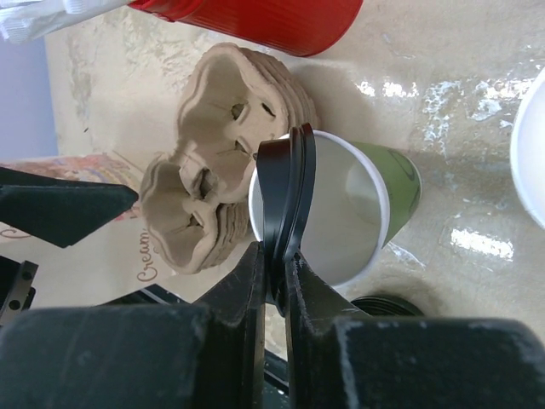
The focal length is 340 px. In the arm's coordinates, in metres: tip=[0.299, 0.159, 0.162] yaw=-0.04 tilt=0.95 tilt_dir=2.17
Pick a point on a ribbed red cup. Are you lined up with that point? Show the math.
Ribbed red cup: at (298, 27)
Spot straight below the gripper: (399, 208)
Gap right in the picture ≈ -0.057 m
Gap up in the picture ≈ 0.131 m
Picture right, in the arm's axes = (cos(yaw), sin(yaw)) = (cos(-0.04), sin(-0.04)) = (0.999, -0.040)
Picture up, in the arm's axes = (-sin(yaw), cos(yaw)) = (0.040, 0.999)
Move = gap right × picture right + gap up × picture up = -0.057 × (0.999, -0.040) + 0.131 × (0.040, 0.999) = (-0.052, 0.133) m
Goal = tip + move = (0.299, 0.159) + (-0.052, 0.133) = (0.247, 0.292) m
Length of the move = √((-0.052)² + 0.133²) = 0.143 m
Lined up (within 0.02 m)? 0.143 ≥ 0.02, so no
